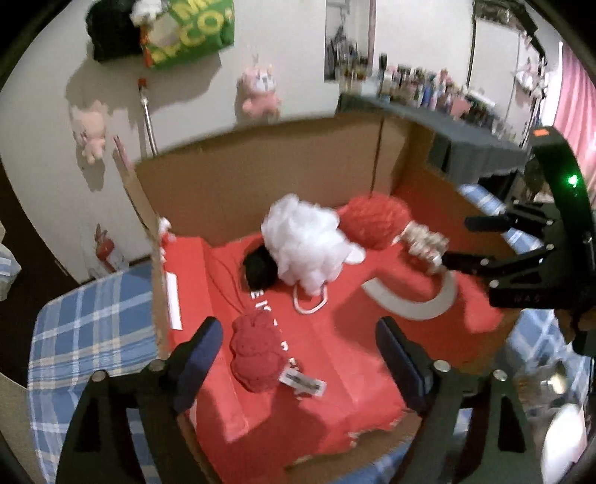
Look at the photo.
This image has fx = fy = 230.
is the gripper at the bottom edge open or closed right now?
it's open

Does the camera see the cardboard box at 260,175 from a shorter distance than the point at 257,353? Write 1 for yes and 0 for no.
0

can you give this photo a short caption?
open cardboard box of craft supplies

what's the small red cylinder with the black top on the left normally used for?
it looks like a fire extinguisher, which is used for putting out small fires.

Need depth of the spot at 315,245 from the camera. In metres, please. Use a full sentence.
The z-distance from the camera to the spot at 315,245 is 0.193 m.

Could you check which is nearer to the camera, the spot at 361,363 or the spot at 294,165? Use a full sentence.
Of the two, the spot at 361,363 and the spot at 294,165, the one nearest the camera is the spot at 361,363.

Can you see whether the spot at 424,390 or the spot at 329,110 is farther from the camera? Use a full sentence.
Between the spot at 424,390 and the spot at 329,110, the greater distance from the camera belongs to the spot at 329,110.

